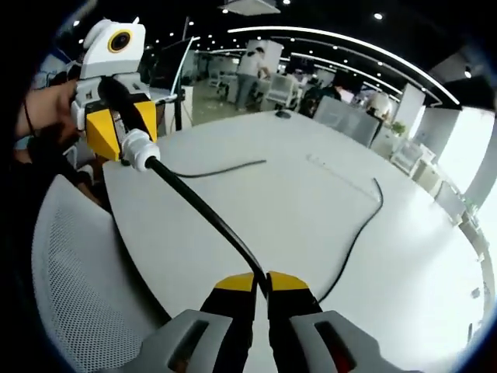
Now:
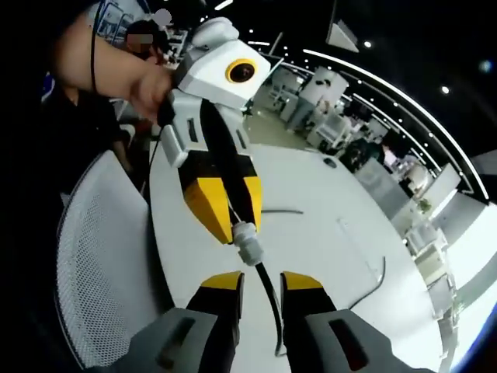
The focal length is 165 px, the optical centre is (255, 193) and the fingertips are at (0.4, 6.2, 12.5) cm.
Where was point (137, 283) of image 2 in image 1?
[116, 287]
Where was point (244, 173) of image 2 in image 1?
[132, 104]
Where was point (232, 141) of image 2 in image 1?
[125, 89]
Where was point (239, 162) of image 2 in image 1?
[131, 98]
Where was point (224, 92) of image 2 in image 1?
[113, 62]
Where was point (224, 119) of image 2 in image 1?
[120, 81]
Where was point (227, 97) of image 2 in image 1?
[118, 66]
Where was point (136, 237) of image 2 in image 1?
[106, 245]
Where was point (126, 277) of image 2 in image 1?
[103, 283]
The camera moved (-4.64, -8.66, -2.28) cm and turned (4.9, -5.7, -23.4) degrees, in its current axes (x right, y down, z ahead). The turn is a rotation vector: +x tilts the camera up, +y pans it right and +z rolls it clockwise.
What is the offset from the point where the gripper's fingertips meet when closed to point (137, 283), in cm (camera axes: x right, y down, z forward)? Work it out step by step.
Same point in image 1: (116, 287)
Lens distortion: too large to triangulate
Depth by eye ~ 18.7 cm
Right of the camera ~ -19.3 cm
Down from the camera ~ 14.7 cm
Offset = (right, down, depth) - fingertips = (-19.3, 14.7, 18.7) - (0.4, 6.2, 12.5) = (-19.7, 8.5, 6.2) cm
Is that point where the fingertips would close? no
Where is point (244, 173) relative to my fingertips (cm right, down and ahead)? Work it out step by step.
Same point in image 1: (132, 104)
Lens distortion: too large to triangulate
Depth by eye ~ 13.5 cm
Right of the camera = (x - centre x) * depth / focal length = (244 - 255) * 13.5 / 165 = -0.9 cm
Down from the camera = (y - centre y) * depth / focal length = (173 - 193) * 13.5 / 165 = -1.6 cm
Offset = (right, down, depth) - fingertips = (-0.9, -1.6, 13.5) - (0.4, 6.2, 12.5) = (-1.3, -7.8, 1.0) cm
Is that point where the fingertips would close? no
